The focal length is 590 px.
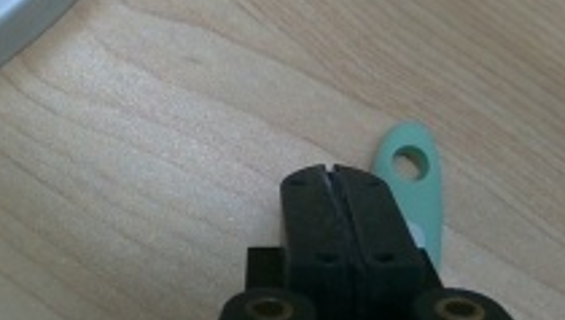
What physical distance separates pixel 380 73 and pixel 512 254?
0.153 feet

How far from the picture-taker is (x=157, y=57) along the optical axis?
0.125 meters

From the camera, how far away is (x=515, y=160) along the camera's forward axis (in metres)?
0.124

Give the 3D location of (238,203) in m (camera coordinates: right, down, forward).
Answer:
(-0.009, 0.009, 0.119)

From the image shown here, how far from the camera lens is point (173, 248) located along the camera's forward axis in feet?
0.380

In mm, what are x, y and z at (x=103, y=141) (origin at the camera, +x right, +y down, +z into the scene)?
(-37, -4, 120)

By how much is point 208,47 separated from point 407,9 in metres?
0.045

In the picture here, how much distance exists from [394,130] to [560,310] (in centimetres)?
5.0

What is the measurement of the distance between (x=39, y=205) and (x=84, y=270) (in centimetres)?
1.6

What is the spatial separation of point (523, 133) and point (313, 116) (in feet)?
0.149

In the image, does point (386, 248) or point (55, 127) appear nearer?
point (386, 248)

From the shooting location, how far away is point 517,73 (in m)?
0.129

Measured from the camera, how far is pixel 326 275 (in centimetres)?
7.6

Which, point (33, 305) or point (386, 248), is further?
point (33, 305)

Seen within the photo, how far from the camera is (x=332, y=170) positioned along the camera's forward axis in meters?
0.117

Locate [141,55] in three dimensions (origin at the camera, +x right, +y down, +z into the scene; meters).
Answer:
(-0.030, -0.022, 0.125)

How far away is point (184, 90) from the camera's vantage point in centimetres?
12.4

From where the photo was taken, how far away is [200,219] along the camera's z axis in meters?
0.118

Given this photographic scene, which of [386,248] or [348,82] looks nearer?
[386,248]

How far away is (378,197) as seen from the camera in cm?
9.0

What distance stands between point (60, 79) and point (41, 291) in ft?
0.144
